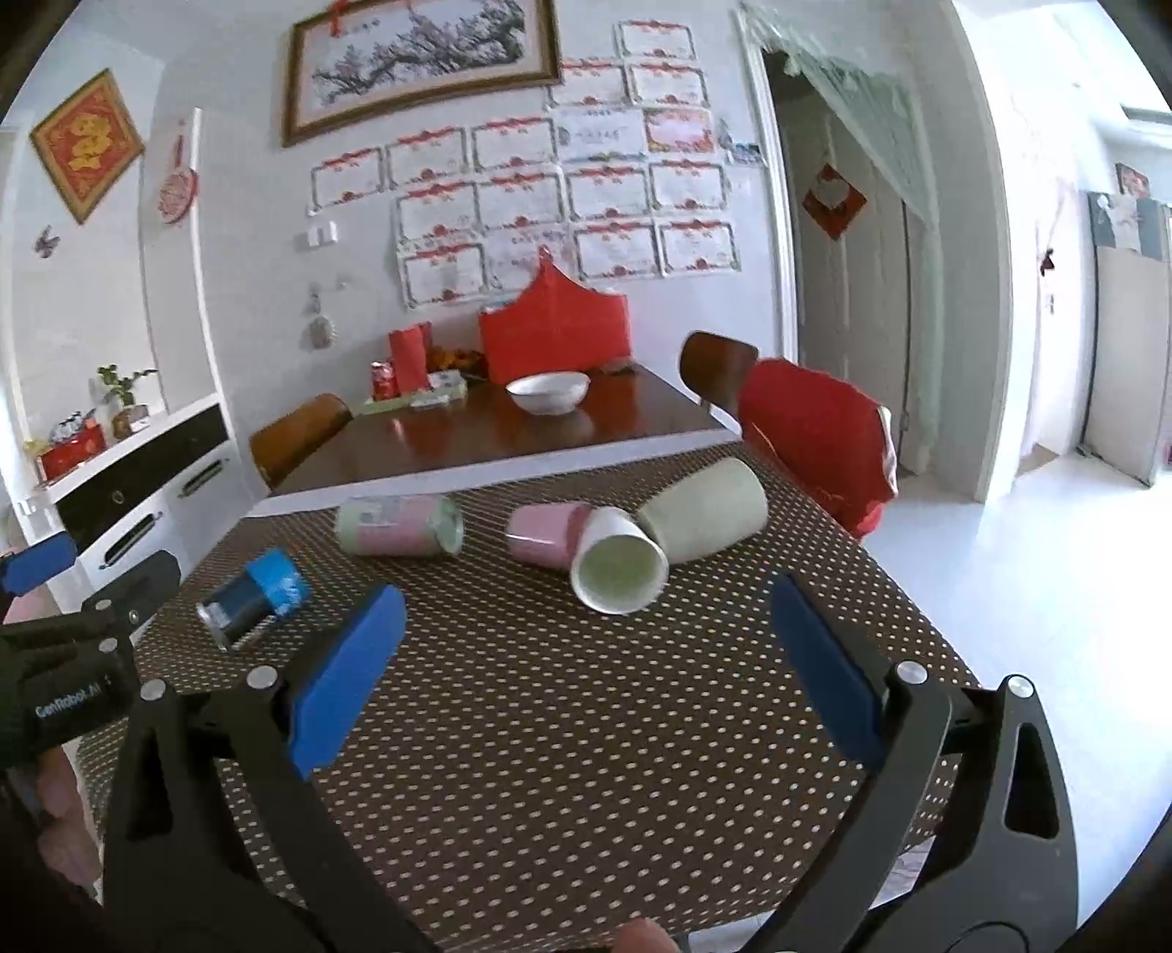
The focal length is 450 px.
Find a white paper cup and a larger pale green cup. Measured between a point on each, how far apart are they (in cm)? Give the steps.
White paper cup: at (617, 561), depth ≈ 36.4 cm
Larger pale green cup: at (707, 514), depth ≈ 39.1 cm
Offset in the image plane ≈ 8.9 cm
Depth offset = 39.1 − 36.4 = 2.7 cm
Straight-line distance = √(offset in the image plane² + depth offset²) = √(8.9² + 2.7²) = 9.3 cm
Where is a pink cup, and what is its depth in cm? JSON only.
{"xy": [546, 534], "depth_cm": 40.7}
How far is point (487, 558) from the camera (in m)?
0.460
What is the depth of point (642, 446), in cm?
69.4
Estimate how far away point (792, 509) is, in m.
0.470
